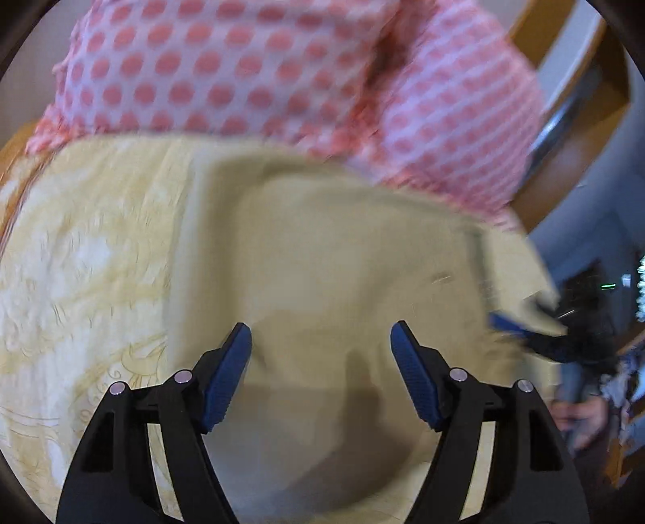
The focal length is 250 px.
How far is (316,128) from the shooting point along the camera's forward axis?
0.269 meters

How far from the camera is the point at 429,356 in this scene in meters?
0.086

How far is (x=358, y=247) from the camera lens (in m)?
0.187

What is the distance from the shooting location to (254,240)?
0.158m

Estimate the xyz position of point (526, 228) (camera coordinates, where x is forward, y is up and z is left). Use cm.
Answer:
(131.4, 24.4, -146.7)

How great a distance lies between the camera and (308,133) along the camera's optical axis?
0.269 m

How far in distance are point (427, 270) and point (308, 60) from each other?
25.6 cm

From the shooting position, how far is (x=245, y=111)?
225 millimetres

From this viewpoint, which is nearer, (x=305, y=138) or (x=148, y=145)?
(x=148, y=145)

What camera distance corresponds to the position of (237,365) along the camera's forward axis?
96mm

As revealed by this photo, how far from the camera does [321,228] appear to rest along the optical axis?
0.599ft

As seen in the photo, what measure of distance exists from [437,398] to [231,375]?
7.8cm

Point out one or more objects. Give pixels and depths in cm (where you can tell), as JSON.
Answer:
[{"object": "wooden headboard", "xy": [583, 144]}, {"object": "beige pants", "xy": [323, 262], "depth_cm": 16.8}, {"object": "yellow patterned bedspread", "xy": [89, 262]}]

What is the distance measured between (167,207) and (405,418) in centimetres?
23.3

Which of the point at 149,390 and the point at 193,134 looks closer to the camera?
the point at 149,390

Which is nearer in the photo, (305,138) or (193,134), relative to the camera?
(193,134)

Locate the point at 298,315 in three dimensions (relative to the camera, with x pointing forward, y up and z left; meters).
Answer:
(0.143, -0.031, 0.014)

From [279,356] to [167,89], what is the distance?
275 millimetres
